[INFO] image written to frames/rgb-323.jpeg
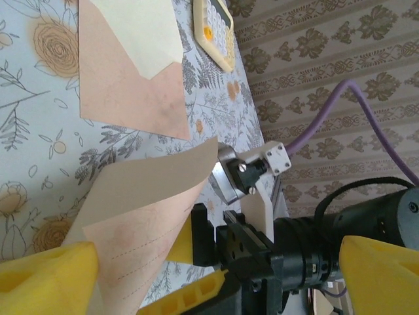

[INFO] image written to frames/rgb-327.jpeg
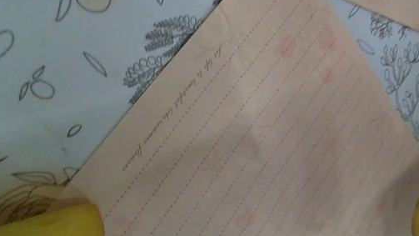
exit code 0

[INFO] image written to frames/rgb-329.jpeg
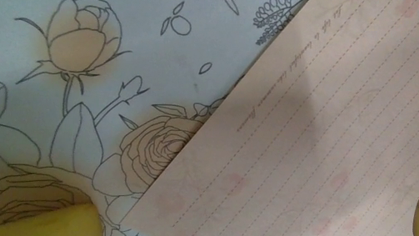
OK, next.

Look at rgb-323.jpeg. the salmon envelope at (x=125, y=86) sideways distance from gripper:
Left by 9 centimeters.
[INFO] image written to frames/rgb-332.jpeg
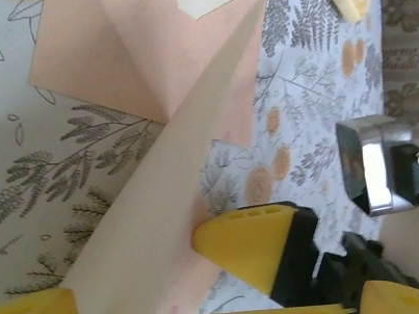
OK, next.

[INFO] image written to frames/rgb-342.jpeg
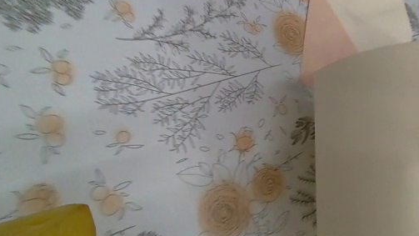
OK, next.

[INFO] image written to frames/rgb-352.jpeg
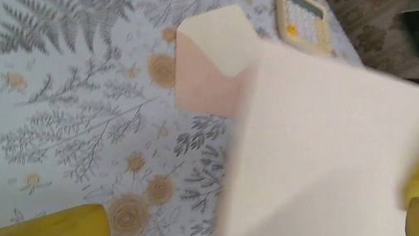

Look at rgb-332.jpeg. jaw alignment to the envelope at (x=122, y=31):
Left by 4 centimeters, then up by 4 centimeters.
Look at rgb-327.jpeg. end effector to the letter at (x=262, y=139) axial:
4 centimeters.
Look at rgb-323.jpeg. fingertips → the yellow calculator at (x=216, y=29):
42 centimeters.
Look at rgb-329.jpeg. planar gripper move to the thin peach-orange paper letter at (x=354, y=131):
Right by 4 centimeters, then up by 1 centimeter.
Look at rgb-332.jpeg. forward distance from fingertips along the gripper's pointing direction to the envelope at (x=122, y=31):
12 centimeters.
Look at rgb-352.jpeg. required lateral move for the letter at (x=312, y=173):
Right.
